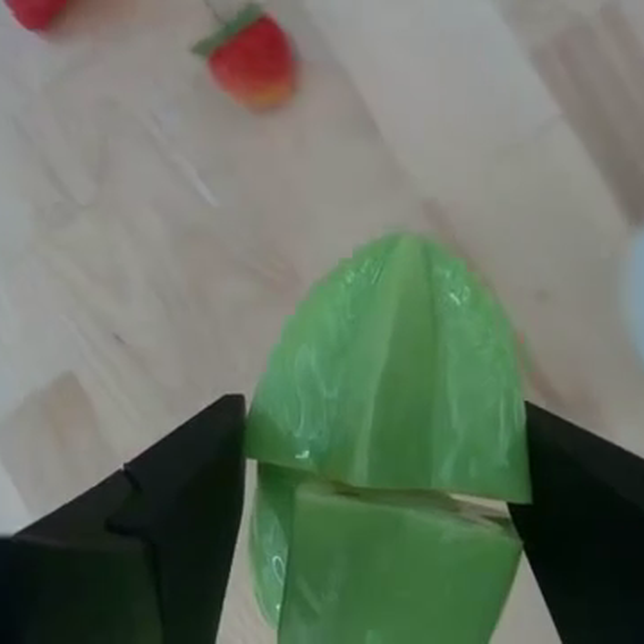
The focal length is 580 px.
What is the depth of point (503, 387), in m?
0.090
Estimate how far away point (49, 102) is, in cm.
20.9
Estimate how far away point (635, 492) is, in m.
0.068
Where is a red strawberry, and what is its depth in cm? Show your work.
Location: (249, 56)
Edge pixels: (221, 87), (287, 38)
Apparent size = sqrt((287 - 221)^2 + (87 - 38)^2) = 82 px
Actual size ≈ 2.5 cm
Distance from the camera = focal length * actual size / apparent size = 580 * 2.5 / 82 = 17.7 cm
